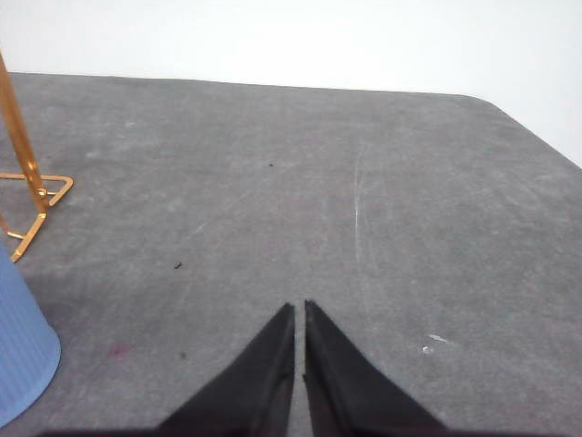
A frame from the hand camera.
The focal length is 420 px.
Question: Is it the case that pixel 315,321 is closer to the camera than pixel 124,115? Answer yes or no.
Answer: Yes.

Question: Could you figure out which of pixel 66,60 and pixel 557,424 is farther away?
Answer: pixel 66,60

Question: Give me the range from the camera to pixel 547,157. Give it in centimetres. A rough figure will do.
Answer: 52

